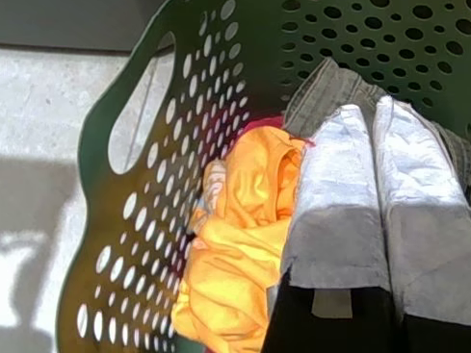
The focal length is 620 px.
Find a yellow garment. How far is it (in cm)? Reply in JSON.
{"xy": [239, 233], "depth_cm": 51.4}
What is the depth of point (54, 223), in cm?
70.0
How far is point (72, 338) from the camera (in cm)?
38.8
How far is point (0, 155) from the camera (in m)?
0.729
